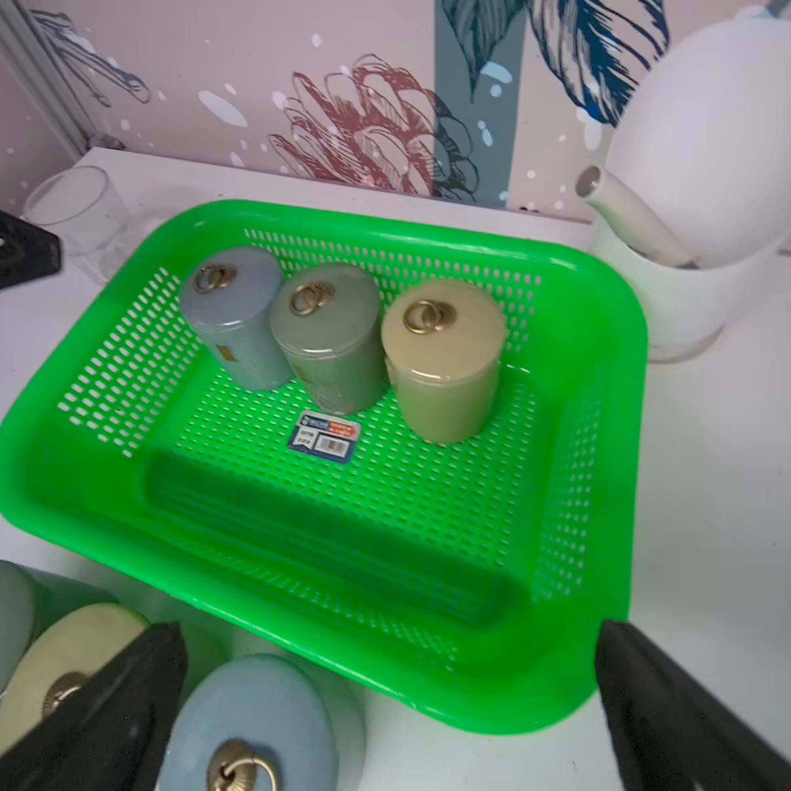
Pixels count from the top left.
- Can you tell whether the green canister at pixel <324, 311> is broader than 40 mm? Reply YES or NO.
- YES
- Can you tell whether the tea canister at pixel <443, 322> is broader than 100 mm? Reply YES or NO.
- NO
- Can you tell whether the basket is broader than 400 mm? Reply YES or NO.
- NO
- What size is the basket along its longest edge (millimetres)?
- 376 mm
- From the green canister at pixel <324, 311>, how far is the basket at pixel <434, 567> (millimetres)?
- 179 mm
- Actual length of the tea canister at pixel <443, 322>, please. Use millimetres.
- 110 mm
